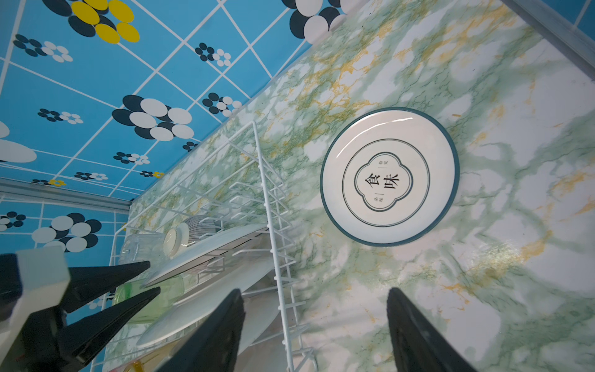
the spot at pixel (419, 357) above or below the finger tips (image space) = below
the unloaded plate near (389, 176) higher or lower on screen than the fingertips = higher
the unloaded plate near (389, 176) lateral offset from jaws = 0.10 m to the right
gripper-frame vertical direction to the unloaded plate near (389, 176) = down
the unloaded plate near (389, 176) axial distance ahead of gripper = 0.19 m
